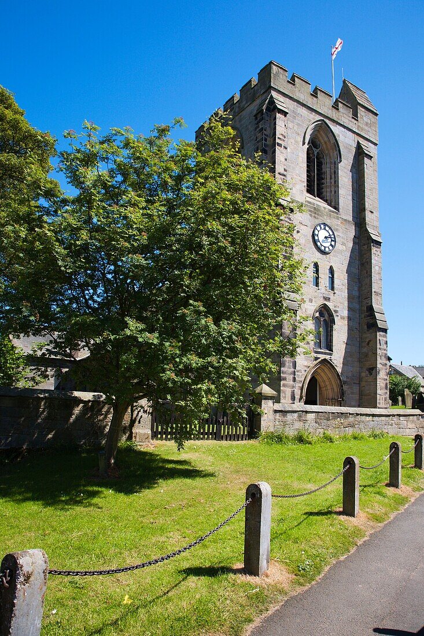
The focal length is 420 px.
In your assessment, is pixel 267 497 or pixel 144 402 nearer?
pixel 267 497

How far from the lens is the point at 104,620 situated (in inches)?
152

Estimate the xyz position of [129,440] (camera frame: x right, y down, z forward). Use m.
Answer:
(-2.42, 3.63, 12.46)

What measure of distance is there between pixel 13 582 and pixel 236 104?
26153mm

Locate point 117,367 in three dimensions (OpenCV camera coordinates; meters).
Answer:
(-2.02, 1.06, 9.05)

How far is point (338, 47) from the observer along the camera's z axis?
27031 millimetres

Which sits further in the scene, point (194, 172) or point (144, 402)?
point (144, 402)

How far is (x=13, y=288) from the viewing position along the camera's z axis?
367 inches

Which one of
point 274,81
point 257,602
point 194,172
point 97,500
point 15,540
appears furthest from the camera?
point 274,81

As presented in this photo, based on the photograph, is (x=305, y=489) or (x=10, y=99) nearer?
(x=305, y=489)

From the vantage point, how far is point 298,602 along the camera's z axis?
436cm

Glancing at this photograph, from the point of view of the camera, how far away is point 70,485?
28.0 feet

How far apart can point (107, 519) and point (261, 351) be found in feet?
16.4

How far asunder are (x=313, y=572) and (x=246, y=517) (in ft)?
3.68

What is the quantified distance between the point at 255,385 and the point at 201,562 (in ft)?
44.8

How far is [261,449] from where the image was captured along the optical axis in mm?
13047

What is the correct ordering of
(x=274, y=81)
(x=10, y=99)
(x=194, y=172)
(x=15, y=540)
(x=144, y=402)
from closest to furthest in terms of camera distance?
1. (x=15, y=540)
2. (x=194, y=172)
3. (x=144, y=402)
4. (x=10, y=99)
5. (x=274, y=81)

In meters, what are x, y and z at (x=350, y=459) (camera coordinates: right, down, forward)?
(2.26, 2.32, 6.90)

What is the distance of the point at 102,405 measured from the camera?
39.3 feet

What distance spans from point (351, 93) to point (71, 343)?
2602 centimetres

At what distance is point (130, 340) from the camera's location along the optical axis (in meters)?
8.23

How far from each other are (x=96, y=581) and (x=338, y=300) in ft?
66.1

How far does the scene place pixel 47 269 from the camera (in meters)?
8.70
